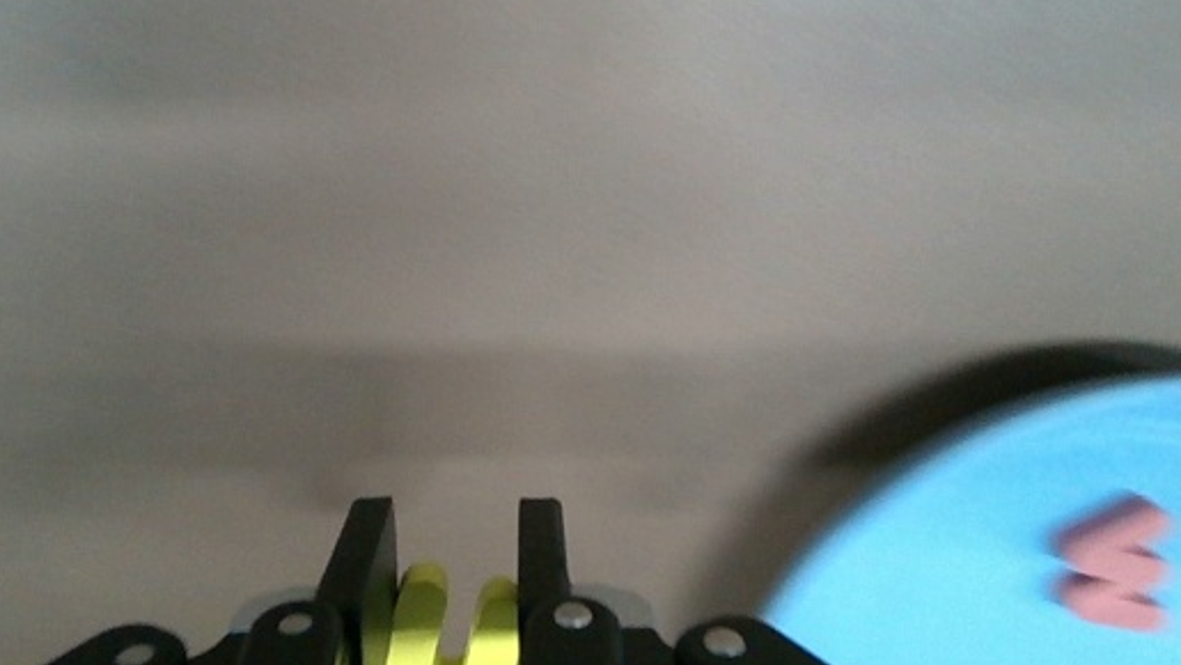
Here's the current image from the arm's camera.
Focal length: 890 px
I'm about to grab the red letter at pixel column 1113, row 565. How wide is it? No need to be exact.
3cm or so.

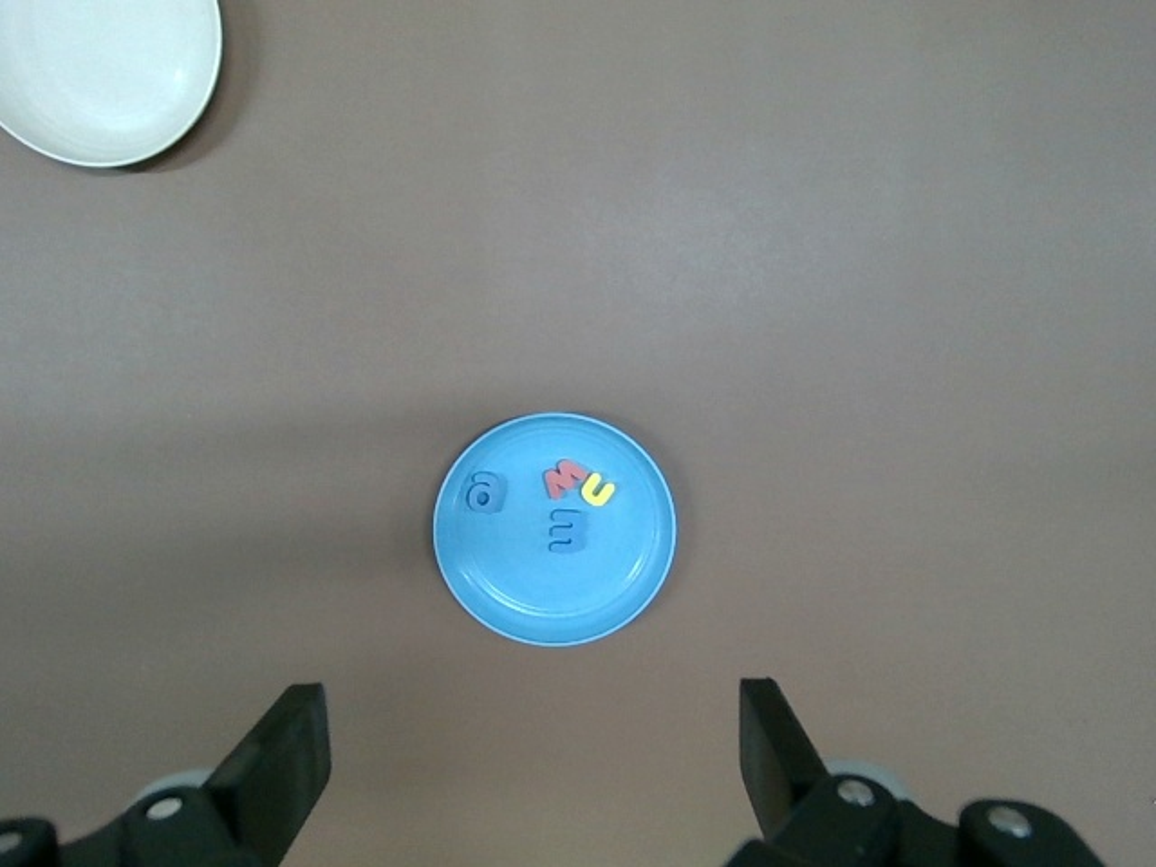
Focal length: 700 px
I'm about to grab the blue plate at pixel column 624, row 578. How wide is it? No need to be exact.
20cm or so.

